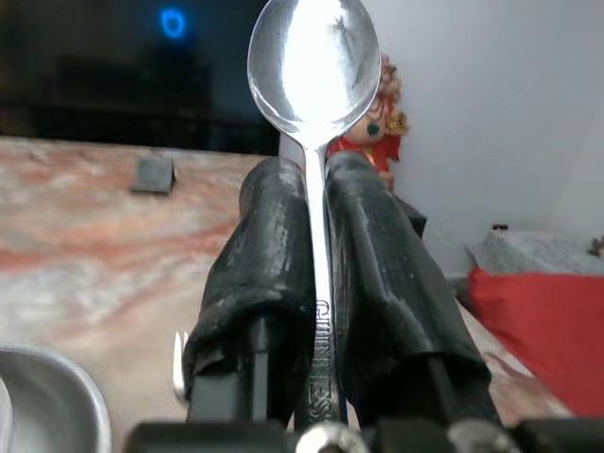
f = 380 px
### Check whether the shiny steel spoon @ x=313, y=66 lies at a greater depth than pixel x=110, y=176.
No

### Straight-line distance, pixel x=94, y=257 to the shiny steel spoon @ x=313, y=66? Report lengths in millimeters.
352

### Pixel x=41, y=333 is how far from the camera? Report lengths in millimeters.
275

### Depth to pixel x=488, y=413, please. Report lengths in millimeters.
63

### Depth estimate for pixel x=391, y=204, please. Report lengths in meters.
0.075

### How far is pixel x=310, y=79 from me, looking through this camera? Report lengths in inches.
4.5

